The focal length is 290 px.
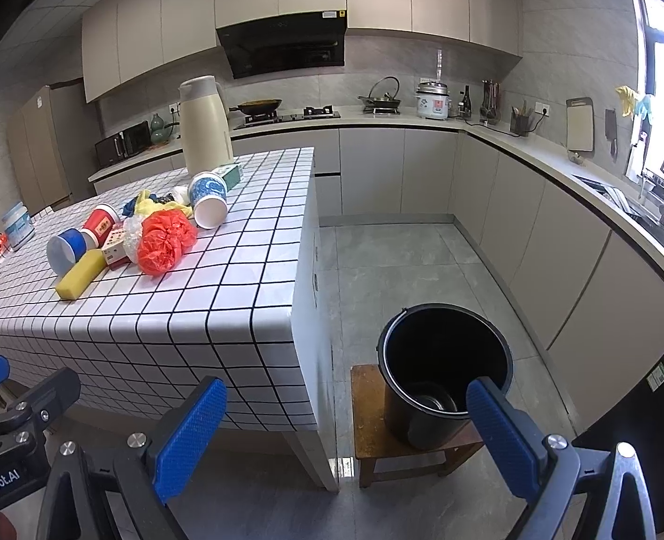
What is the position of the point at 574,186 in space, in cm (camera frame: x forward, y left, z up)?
(78.8, -93.7, 35.8)

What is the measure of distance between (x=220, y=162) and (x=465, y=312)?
66.3 centimetres

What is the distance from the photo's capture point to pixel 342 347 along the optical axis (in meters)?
1.294

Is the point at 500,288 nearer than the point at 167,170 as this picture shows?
Yes

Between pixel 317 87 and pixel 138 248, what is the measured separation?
7.351ft

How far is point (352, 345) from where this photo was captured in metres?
1.302

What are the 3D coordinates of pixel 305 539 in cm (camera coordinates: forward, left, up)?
(61.6, 10.1, -86.4)

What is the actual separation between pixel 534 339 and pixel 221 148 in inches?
60.93

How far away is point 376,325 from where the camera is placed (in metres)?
1.391

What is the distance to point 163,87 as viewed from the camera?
71.59 inches

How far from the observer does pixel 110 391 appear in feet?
1.082

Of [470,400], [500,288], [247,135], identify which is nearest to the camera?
[470,400]

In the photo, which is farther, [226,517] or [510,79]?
[510,79]

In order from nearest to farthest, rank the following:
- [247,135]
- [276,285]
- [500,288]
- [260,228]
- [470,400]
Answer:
1. [470,400]
2. [276,285]
3. [260,228]
4. [500,288]
5. [247,135]

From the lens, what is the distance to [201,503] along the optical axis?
70.0 cm

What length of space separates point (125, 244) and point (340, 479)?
0.948 m

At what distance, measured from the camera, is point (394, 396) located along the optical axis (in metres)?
0.410

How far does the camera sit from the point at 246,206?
0.460 metres

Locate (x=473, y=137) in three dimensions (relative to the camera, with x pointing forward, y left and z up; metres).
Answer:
(1.590, -0.915, 0.902)

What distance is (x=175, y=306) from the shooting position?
27.0 centimetres

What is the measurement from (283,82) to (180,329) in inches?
92.14

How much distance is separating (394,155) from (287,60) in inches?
45.71

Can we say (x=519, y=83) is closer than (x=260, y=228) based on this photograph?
No
